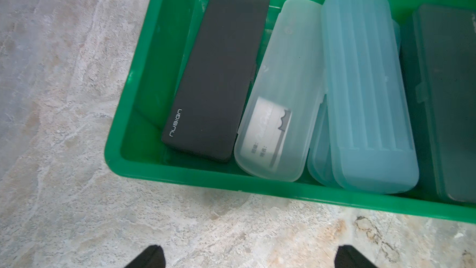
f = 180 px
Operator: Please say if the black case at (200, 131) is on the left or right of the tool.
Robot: Hmm, left.
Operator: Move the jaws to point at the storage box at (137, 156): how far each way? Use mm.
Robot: It needs 95mm to the left and 15mm up.
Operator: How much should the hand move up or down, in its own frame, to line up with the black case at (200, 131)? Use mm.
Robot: 24mm up relative to the gripper axis.
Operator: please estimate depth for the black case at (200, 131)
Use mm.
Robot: Its depth is about 175mm.
